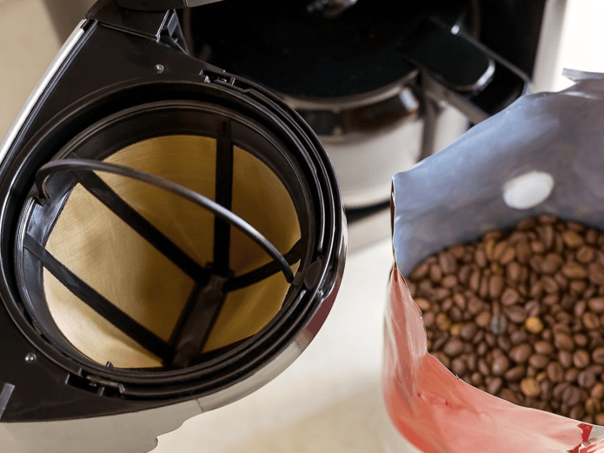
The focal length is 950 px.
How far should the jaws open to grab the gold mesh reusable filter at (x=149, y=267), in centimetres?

10.6cm

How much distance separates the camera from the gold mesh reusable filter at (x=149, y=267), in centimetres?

41.5cm

